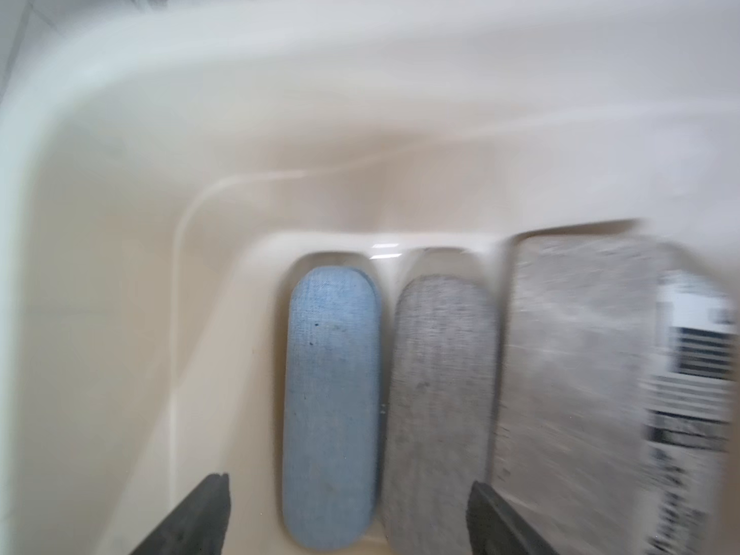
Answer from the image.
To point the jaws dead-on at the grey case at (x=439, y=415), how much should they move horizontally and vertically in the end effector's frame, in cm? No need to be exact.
right: 5 centimetres and down: 6 centimetres
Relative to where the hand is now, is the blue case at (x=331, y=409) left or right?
left
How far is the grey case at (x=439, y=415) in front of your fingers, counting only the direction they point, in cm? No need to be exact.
8 centimetres
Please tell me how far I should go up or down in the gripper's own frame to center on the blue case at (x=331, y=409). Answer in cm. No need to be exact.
down: 6 centimetres
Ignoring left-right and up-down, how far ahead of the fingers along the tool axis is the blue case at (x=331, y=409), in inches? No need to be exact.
3 inches
